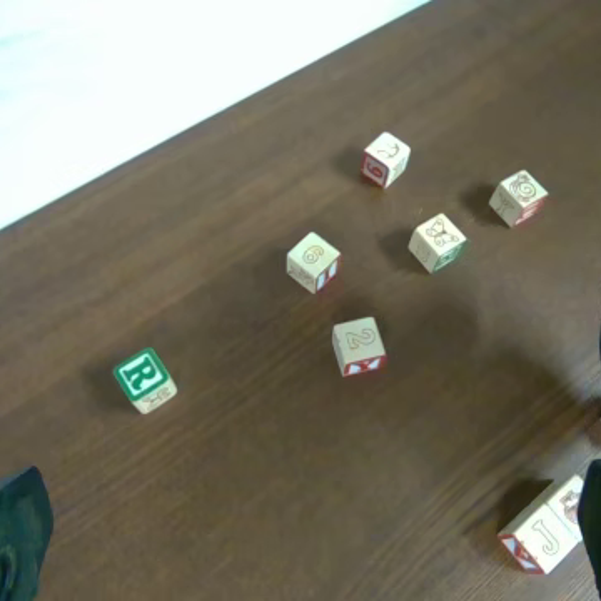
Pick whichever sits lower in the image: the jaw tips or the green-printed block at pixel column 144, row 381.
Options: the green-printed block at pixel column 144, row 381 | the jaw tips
the jaw tips
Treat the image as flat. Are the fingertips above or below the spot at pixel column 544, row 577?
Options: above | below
above
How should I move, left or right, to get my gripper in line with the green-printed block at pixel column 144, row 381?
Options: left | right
left
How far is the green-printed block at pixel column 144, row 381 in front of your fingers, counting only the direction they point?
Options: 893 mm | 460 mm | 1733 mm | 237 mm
237 mm
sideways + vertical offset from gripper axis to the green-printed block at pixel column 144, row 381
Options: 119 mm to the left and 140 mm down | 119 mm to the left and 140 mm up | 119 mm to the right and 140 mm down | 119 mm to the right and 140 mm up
119 mm to the left and 140 mm down
